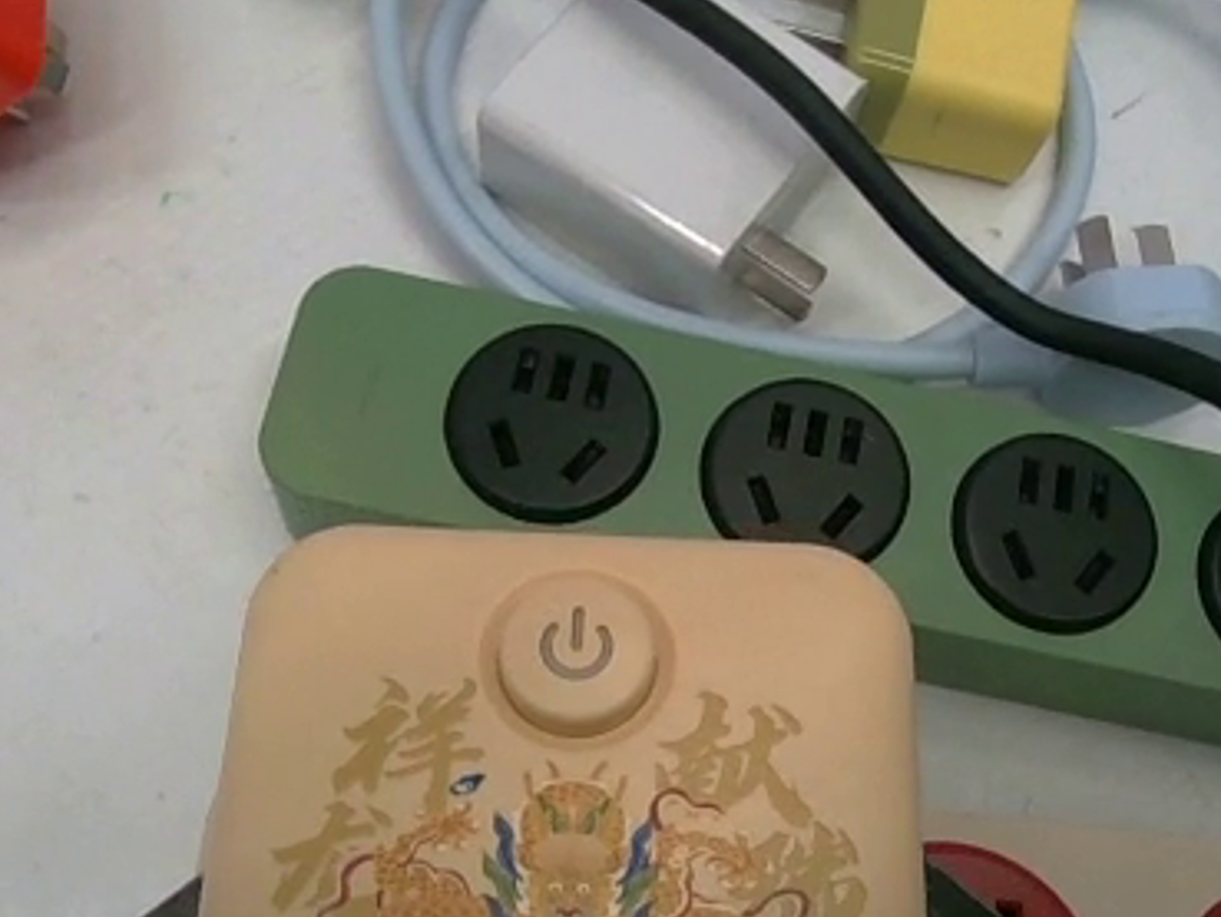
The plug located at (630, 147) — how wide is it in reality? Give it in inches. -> 1.7 inches
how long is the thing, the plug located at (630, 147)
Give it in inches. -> 2.8 inches
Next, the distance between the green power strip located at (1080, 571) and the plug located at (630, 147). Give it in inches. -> 4.4 inches
